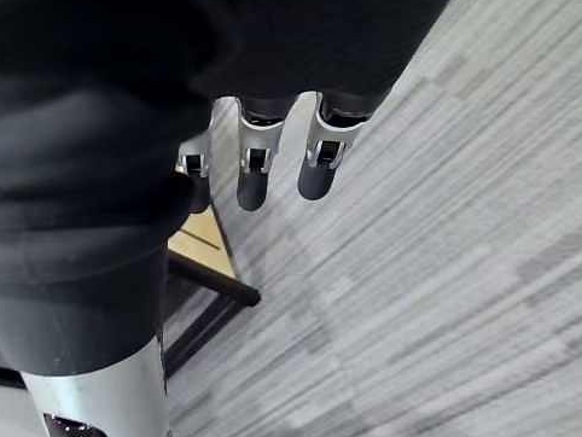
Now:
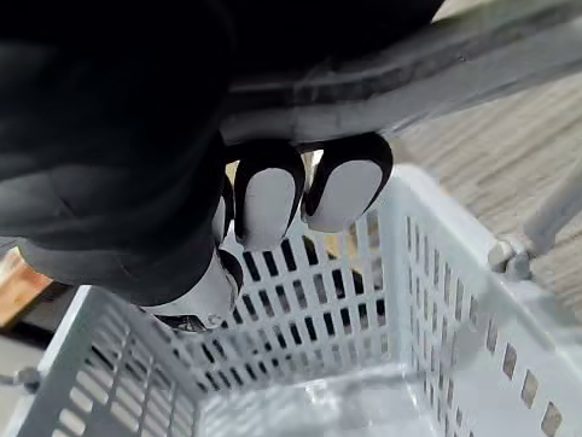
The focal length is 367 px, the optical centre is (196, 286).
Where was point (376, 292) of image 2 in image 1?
hidden
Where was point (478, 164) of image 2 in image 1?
hidden
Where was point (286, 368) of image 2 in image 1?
hidden
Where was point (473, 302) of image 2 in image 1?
hidden
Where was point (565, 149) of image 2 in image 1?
[352, 172]
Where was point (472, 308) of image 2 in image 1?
hidden
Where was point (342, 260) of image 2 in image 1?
hidden
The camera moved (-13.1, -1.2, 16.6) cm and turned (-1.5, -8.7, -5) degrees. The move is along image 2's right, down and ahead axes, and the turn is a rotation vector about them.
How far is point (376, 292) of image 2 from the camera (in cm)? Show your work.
Same point in image 1: hidden, so can't triangulate
Estimated depth: about 29.9 cm
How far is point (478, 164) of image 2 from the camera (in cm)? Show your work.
Same point in image 1: hidden, so can't triangulate
Estimated depth: about 78.3 cm
